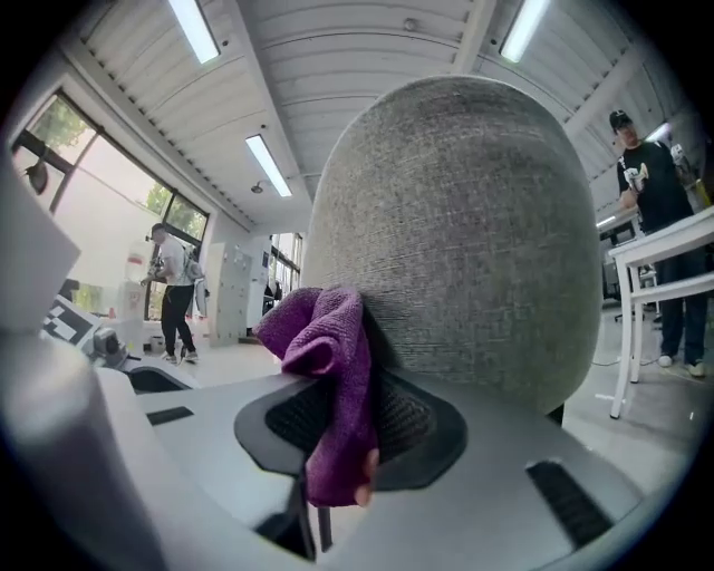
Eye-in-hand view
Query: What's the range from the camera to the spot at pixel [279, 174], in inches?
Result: 83.2 in.
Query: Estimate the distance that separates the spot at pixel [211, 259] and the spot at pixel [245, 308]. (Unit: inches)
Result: 50.3 in.
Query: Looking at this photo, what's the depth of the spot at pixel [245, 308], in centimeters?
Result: 331.4 cm.
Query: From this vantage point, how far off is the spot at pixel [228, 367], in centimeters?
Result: 157.4 cm.
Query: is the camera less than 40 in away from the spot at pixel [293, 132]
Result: Nope.
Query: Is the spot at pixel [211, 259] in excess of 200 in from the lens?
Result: Nope.
